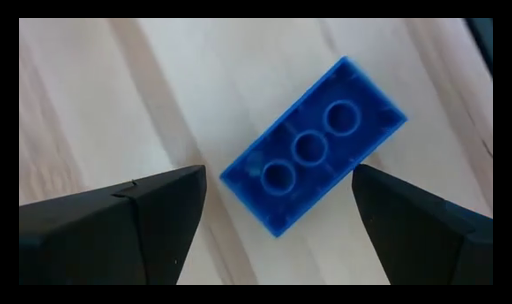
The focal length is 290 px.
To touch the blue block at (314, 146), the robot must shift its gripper 1.3 centimeters right, 1.2 centimeters up and 0.3 centimeters forward.
